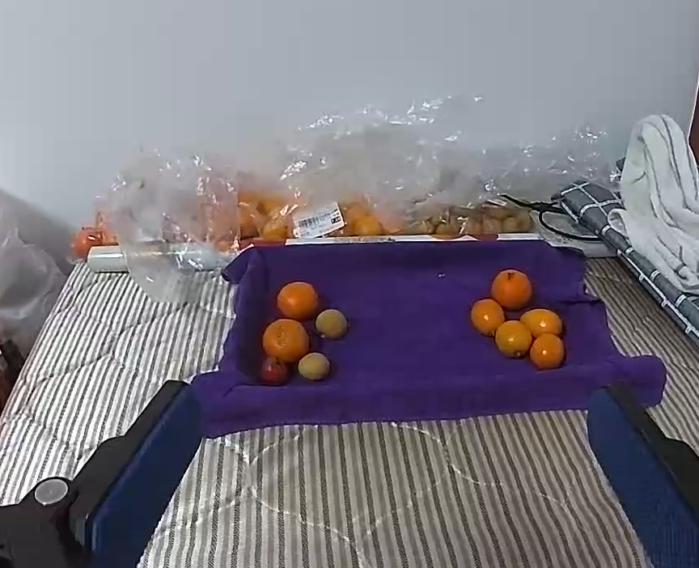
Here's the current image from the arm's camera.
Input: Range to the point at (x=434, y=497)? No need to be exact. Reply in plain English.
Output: Looks like 13 in.
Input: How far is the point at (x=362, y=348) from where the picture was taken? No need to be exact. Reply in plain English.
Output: Approximately 18 in.
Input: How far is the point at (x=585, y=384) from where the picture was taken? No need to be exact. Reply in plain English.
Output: 15 in.
